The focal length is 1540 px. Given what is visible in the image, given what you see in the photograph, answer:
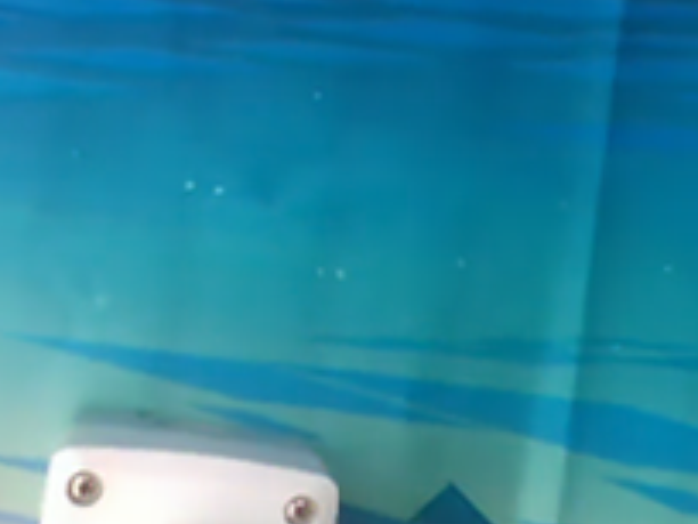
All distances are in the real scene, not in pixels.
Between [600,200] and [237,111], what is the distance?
108mm

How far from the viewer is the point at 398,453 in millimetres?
440

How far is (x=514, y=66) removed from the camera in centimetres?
44.0

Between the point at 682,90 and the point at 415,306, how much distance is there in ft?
0.331

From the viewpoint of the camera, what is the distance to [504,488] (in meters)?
0.444

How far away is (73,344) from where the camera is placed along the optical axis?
42.8 cm

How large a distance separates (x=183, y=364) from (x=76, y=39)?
9.4cm

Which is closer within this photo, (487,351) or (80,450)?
(80,450)

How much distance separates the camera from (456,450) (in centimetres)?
44.2

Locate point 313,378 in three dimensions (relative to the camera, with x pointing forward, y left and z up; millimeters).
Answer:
(436, 10, -33)

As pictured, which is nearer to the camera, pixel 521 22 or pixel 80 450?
pixel 80 450

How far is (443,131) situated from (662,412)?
0.104 m

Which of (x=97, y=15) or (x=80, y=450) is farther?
(x=97, y=15)

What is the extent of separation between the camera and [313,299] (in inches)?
17.14

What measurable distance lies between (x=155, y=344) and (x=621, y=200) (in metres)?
0.139

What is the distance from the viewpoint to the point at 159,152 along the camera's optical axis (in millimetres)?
429

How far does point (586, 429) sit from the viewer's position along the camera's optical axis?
44.7cm

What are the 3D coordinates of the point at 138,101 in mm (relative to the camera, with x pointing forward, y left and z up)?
(428, 58, 45)

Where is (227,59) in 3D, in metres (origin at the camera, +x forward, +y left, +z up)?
(0.430, 0.034, 0.056)

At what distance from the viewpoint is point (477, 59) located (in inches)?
17.28
